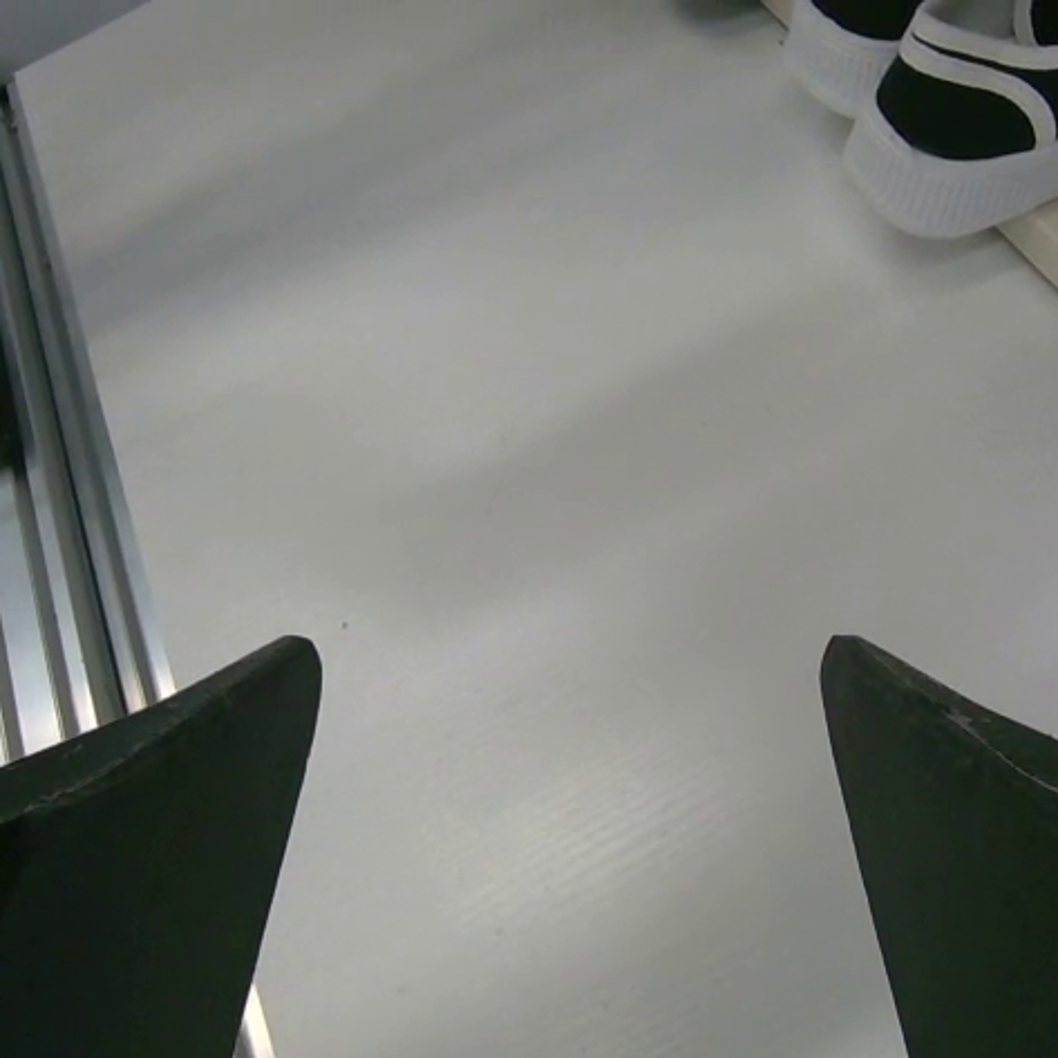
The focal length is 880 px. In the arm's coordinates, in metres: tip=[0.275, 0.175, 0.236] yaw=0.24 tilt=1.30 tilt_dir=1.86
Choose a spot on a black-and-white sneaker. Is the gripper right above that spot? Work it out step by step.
Black-and-white sneaker: at (1016, 101)
Spot straight below the gripper: (668, 820)
Offset right in the image ≈ 0.154 m
Offset up in the image ≈ 0.254 m
Image right, in the arm's axes = (cos(yaw), sin(yaw)) = (cos(0.24), sin(0.24)) = (0.971, 0.238)
Image up, in the arm's axes = (-sin(yaw), cos(yaw)) = (-0.238, 0.971)
Move = offset right * image right + offset up * image up = 0.154 * (0.971, 0.238) + 0.254 * (-0.238, 0.971) = (0.089, 0.283) m
New position = tip + move = (0.275, 0.175) + (0.089, 0.283) = (0.364, 0.458) m
Length of the move = sqrt(0.089^2 + 0.283^2) = 0.297 m
Lined up (within 0.02 m)? 0.297 >= 0.02, so no
